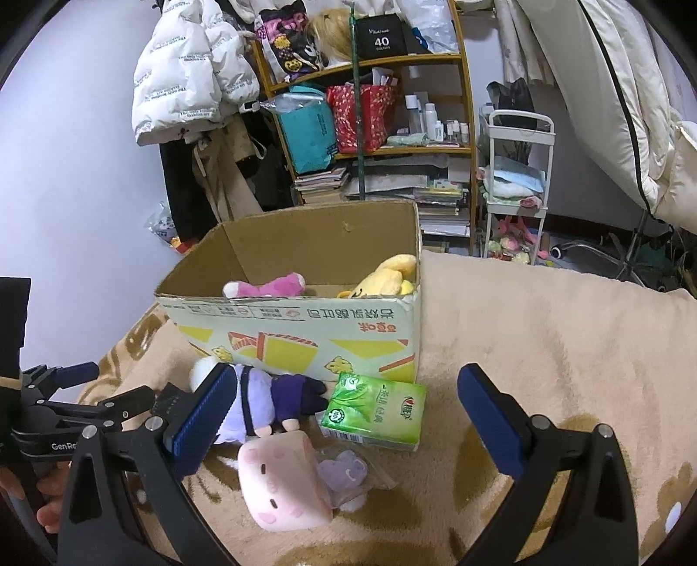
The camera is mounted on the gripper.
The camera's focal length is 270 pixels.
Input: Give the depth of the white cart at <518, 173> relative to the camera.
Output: around 652mm
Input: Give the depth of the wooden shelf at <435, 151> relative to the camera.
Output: around 760mm
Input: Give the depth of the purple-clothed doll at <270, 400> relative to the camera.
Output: around 197mm
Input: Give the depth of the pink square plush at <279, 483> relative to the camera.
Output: around 137mm
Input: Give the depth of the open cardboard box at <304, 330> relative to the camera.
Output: around 192mm
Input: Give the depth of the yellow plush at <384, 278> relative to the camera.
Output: around 219mm
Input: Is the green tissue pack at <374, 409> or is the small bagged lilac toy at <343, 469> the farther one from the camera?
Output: the green tissue pack
